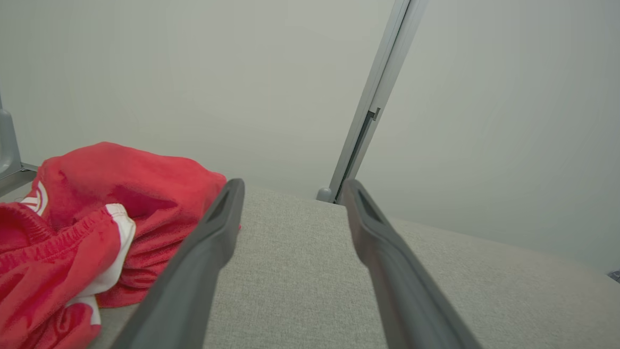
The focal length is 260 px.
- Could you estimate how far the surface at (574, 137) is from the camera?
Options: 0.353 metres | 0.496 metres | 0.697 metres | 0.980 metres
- 0.697 metres
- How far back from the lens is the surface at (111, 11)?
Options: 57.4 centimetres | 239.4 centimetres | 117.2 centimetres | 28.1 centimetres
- 57.4 centimetres
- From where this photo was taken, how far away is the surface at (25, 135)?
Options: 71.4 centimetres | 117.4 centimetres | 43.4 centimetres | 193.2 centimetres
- 71.4 centimetres
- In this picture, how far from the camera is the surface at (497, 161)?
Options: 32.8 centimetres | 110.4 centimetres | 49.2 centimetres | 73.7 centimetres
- 73.7 centimetres
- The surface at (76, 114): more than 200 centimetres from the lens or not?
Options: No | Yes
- No
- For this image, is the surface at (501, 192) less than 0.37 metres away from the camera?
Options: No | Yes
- No
